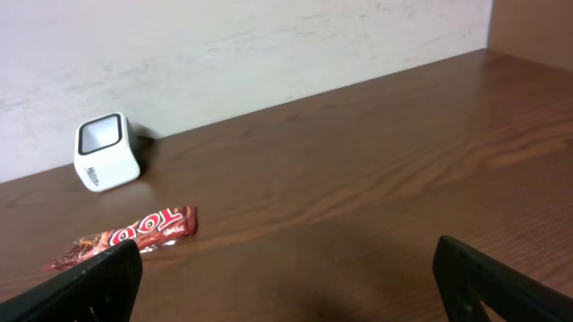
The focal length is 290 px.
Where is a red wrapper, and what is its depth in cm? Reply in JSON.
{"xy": [167, 224], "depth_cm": 33.9}
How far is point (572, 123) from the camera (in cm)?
35.4
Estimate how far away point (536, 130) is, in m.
0.359
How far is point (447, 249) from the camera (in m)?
0.089
